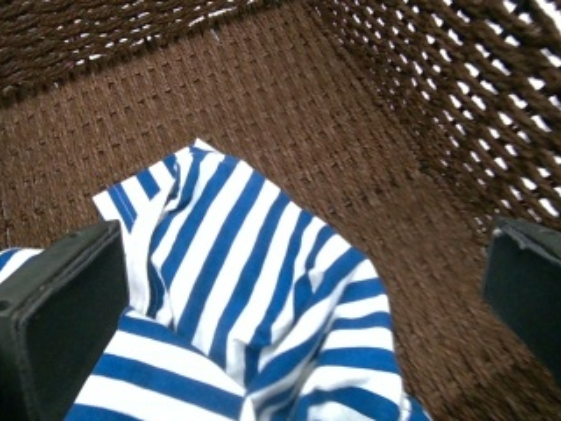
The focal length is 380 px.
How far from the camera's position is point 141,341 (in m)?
0.157

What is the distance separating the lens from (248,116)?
0.253 metres

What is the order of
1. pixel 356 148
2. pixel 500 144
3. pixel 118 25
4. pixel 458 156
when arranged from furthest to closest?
pixel 118 25, pixel 356 148, pixel 458 156, pixel 500 144

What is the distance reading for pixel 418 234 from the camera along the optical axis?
212 millimetres

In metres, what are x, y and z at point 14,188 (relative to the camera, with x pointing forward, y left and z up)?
(0.237, 0.173, 0.014)

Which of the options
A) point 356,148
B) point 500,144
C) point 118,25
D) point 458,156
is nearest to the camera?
point 500,144

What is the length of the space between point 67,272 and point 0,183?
0.227 meters

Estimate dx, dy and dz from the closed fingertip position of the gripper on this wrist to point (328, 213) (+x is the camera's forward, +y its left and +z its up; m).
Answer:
(0.107, -0.022, 0.005)

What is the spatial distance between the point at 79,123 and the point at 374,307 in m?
0.226

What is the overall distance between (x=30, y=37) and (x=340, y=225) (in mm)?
238

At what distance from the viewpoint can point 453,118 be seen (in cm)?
19.5

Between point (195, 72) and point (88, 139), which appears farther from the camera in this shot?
point (195, 72)

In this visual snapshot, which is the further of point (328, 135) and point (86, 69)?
point (86, 69)

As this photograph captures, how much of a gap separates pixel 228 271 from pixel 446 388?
11.6cm

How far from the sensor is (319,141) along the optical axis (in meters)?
0.242

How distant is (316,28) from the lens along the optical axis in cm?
28.3

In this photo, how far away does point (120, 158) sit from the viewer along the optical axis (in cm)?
24.4

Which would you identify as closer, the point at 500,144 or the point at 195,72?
the point at 500,144

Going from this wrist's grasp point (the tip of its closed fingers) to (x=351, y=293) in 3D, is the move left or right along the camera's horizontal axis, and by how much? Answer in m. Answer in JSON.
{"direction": "right", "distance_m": 0.027}

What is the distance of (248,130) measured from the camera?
0.248 m

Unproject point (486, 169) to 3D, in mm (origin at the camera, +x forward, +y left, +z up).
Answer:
(188, -100, 20)

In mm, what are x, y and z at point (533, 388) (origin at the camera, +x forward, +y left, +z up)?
(178, -116, -82)

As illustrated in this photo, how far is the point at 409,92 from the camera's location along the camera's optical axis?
0.221m

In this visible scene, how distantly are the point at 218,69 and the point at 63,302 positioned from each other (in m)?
0.239

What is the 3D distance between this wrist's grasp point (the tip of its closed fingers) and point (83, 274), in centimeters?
6.1

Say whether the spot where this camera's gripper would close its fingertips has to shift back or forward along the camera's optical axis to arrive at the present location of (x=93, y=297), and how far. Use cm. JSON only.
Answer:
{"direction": "back", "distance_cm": 3.8}

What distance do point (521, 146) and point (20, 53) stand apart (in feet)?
0.992
